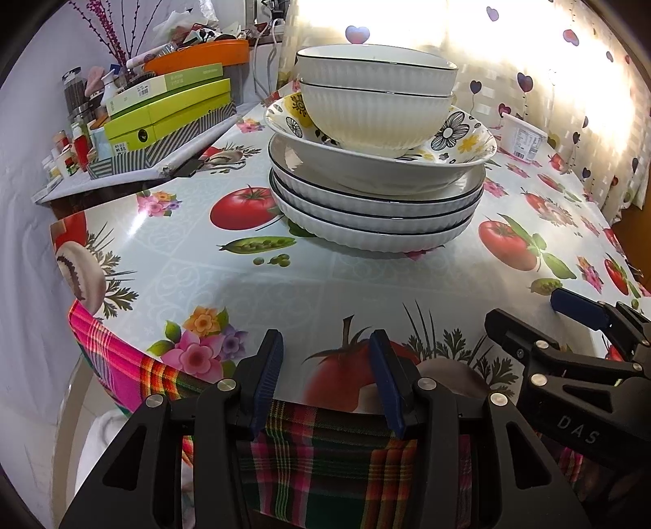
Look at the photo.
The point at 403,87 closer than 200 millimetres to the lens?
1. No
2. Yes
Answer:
2. Yes
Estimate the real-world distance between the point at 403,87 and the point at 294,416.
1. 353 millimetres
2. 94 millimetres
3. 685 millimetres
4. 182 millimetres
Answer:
4. 182 millimetres
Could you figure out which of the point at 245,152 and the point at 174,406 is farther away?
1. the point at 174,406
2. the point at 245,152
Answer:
2. the point at 245,152
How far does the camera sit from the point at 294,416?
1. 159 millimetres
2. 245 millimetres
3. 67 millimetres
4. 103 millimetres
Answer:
4. 103 millimetres
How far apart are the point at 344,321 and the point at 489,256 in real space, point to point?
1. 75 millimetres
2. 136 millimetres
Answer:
2. 136 millimetres
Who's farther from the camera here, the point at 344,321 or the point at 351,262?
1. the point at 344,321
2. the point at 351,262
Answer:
2. the point at 351,262
